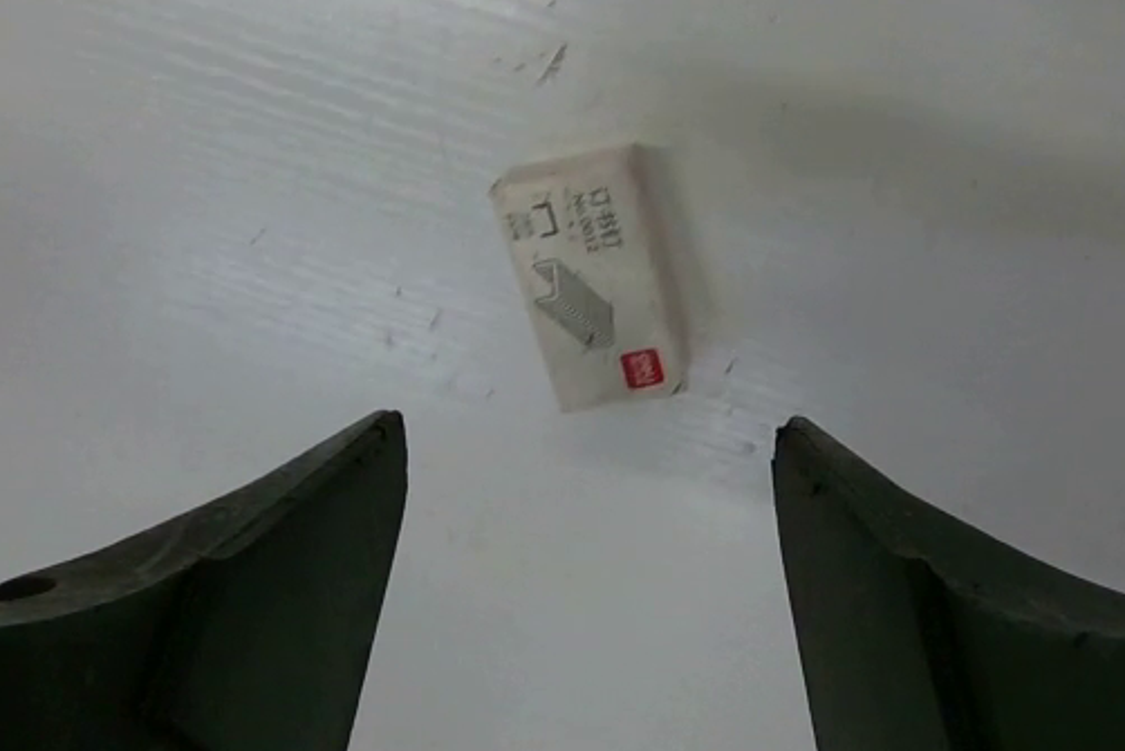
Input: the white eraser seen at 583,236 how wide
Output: From the image, the width of the white eraser seen at 583,236 is estimated at 3.1 cm.
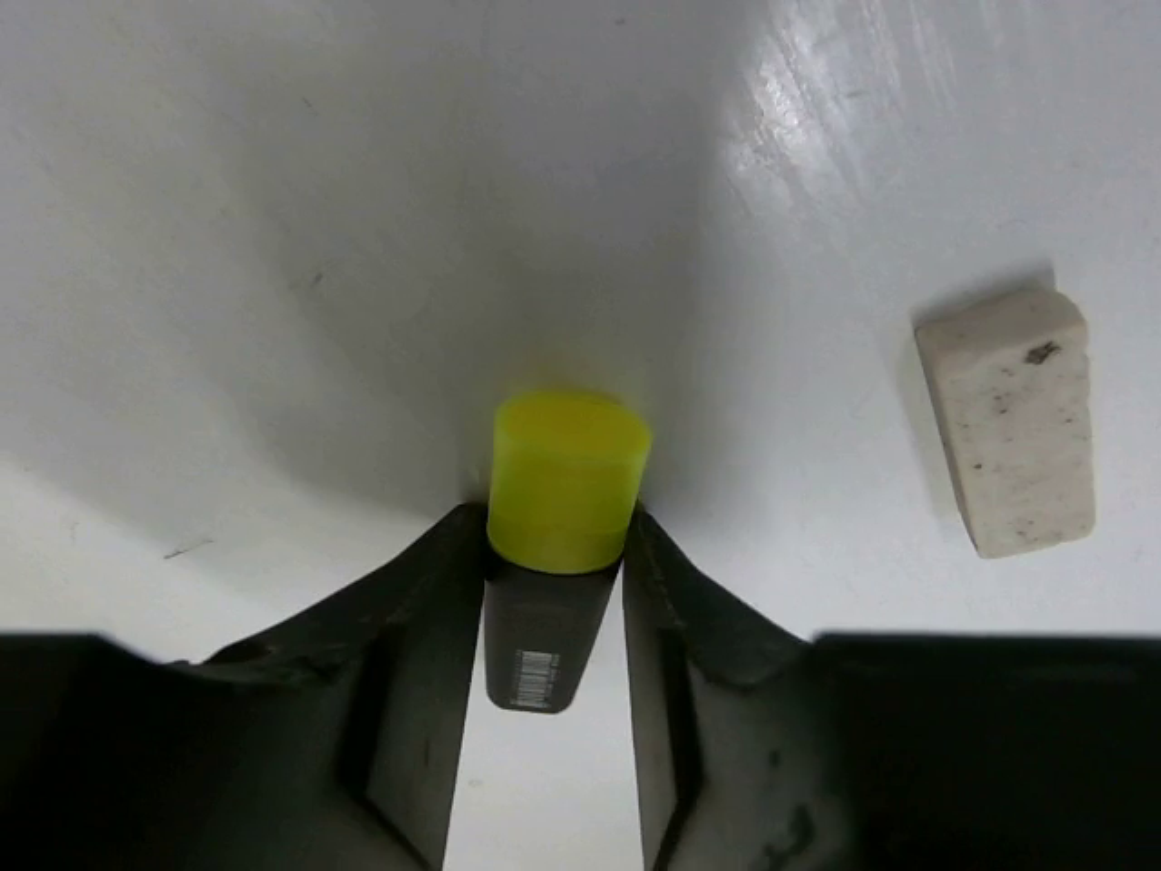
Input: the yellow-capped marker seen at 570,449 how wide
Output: From the image, the width of the yellow-capped marker seen at 570,449 is estimated at 2.6 cm.
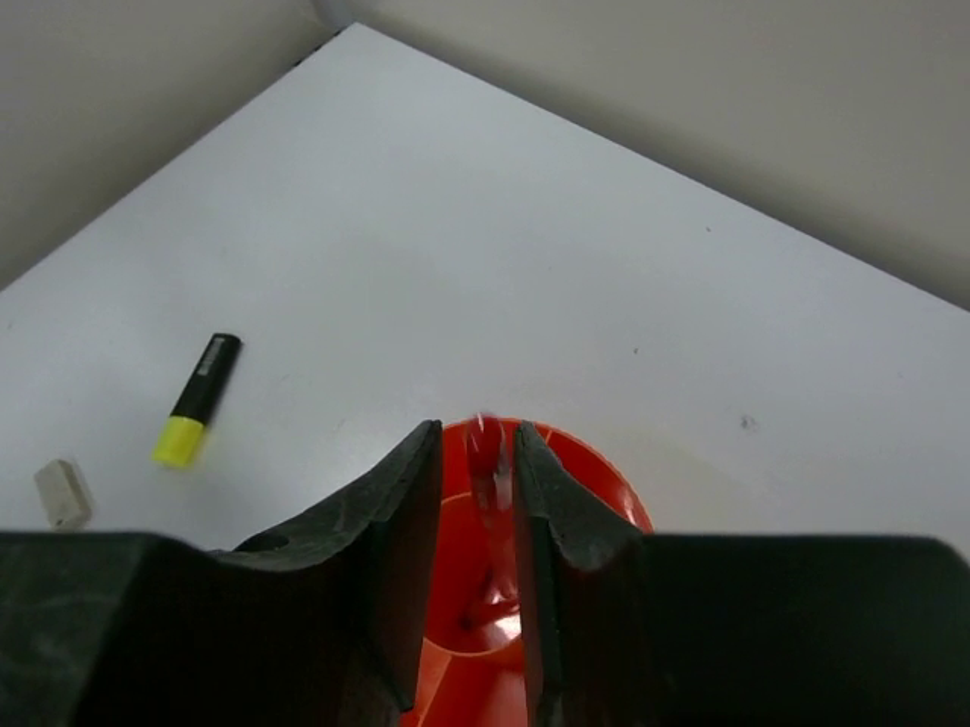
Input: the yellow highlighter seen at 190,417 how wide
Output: From the image, the width of the yellow highlighter seen at 190,417 is estimated at 2.7 cm.
